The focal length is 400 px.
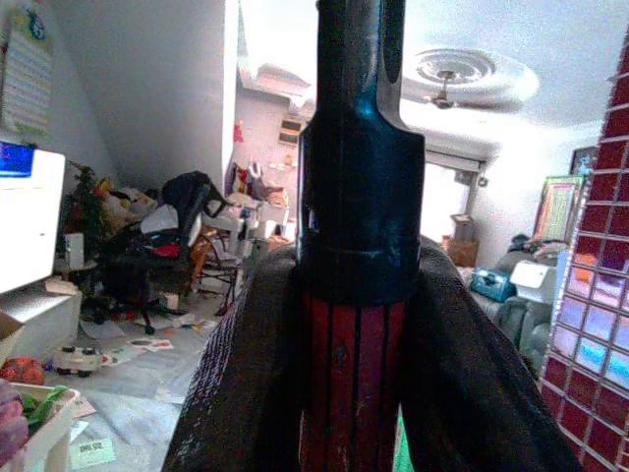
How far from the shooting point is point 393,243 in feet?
0.22

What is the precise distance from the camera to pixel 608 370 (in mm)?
543

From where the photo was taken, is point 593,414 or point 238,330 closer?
point 238,330

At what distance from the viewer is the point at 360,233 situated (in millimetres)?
65

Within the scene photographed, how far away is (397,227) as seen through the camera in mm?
65

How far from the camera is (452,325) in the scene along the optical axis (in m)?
0.07

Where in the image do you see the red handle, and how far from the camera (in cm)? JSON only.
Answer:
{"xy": [352, 388], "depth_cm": 7.2}

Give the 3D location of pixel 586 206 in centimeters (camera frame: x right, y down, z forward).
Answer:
(45.4, -4.9, 66.4)

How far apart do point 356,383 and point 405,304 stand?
17 millimetres

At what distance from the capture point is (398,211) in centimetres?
6.5

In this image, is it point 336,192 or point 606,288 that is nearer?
point 336,192

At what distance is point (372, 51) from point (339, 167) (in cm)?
1.8

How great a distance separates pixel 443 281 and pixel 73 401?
119.3 cm

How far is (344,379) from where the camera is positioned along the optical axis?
0.07m

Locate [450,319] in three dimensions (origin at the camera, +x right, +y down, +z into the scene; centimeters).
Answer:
(2.2, 1.4, 6.6)

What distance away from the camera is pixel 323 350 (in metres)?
0.07

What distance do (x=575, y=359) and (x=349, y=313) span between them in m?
0.68

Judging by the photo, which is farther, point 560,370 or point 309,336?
point 560,370
